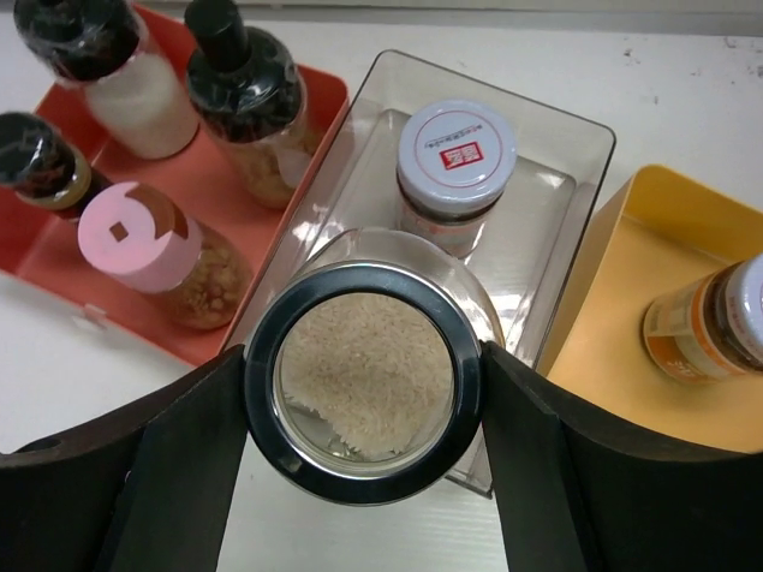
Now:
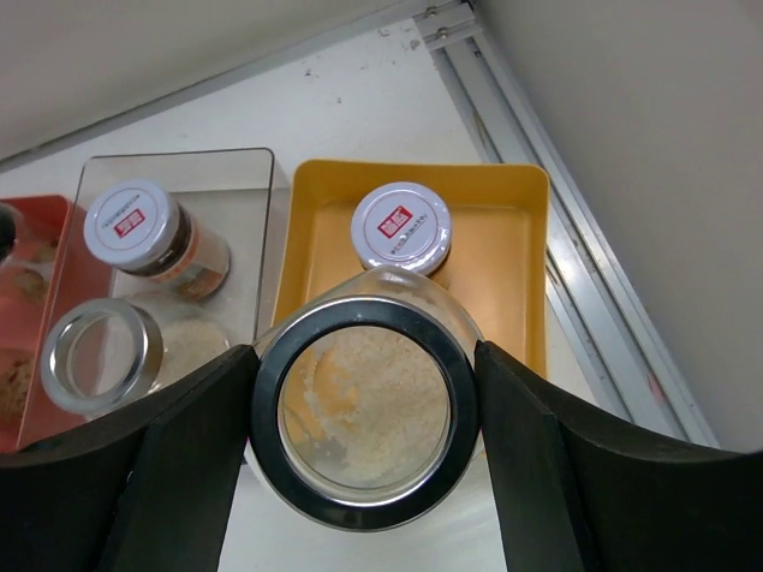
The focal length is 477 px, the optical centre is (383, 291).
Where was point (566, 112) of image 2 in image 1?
out of view
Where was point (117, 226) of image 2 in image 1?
[444, 153]
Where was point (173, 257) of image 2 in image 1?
[476, 215]
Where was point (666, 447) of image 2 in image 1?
on the gripper
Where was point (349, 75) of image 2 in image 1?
[675, 75]
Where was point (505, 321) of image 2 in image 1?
out of view
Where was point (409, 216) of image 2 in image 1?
out of view
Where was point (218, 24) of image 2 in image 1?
out of view
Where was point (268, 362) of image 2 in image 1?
moved
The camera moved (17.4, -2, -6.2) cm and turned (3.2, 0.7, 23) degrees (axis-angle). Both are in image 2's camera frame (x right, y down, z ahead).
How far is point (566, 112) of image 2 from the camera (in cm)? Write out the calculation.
In image 1: out of view, so can't triangulate
Depth by eye ≈ 39.7 cm
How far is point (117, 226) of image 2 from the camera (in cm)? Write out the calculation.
In image 1: (444, 153)
Lens distortion: small
Without the rotation = (444, 153) rotated by (-3.2, -0.7, -23) degrees = (385, 169)
Disparity in x = 385 − 117 = 268 px
Pixels from centre = 385 − 383 = 2 px
Depth = (focal length × move right − pixels from centre × move ahead) ÷ disparity = (477 × 17.4 − 2 × (-6.2)) ÷ 268 = (8299.8 − (-12.4)) ÷ 268 = 8312.2 ÷ 268 = 31.0 cm
